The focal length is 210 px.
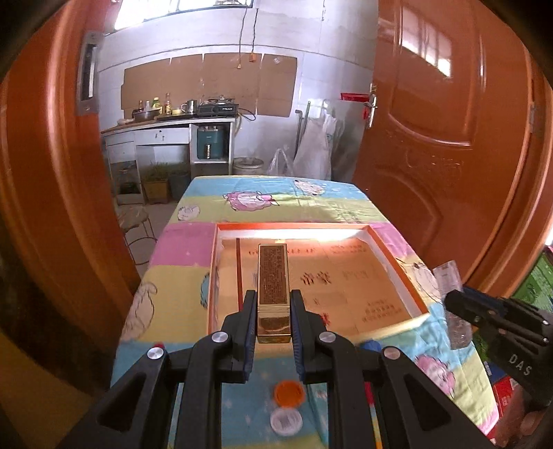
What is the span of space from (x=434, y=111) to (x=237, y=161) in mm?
1702

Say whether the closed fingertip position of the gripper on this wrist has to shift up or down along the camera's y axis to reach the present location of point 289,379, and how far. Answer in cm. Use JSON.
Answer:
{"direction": "down", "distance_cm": 11.5}

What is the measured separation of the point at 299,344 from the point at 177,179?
6.148 ft

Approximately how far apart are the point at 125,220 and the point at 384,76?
1583mm

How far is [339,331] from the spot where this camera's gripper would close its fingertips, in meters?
0.167

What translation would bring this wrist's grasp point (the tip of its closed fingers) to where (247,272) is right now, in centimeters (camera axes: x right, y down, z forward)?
(-3.9, 1.0, 17.7)

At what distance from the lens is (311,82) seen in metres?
1.626

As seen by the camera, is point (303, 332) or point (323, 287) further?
point (323, 287)

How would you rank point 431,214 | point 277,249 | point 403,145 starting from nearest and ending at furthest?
point 277,249
point 431,214
point 403,145

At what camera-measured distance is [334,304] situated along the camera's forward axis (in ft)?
0.916

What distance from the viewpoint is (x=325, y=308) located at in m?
0.274

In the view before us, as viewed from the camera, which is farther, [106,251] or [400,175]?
[400,175]

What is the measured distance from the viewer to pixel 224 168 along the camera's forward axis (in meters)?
1.681

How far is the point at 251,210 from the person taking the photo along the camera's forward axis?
1.543 ft

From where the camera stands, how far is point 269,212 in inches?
18.55

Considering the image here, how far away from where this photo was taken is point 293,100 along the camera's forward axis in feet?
5.688

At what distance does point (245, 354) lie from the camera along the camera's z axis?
69 mm

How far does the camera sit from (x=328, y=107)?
1.799 meters

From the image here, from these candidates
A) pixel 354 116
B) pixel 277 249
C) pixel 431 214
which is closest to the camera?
pixel 277 249

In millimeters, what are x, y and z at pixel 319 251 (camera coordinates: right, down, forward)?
(78, 18, 368)

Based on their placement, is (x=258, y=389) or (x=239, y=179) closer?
(x=258, y=389)

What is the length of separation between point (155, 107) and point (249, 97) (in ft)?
3.059

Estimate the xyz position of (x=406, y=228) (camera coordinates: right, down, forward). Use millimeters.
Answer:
(523, -50, 726)

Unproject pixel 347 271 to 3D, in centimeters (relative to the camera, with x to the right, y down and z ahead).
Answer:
(11.9, 4.9, 33.2)

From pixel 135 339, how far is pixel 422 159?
921 mm

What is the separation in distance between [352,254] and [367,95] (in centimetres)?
161.5

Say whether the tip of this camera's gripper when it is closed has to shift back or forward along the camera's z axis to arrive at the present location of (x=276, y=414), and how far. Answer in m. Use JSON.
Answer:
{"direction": "forward", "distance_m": 0.025}
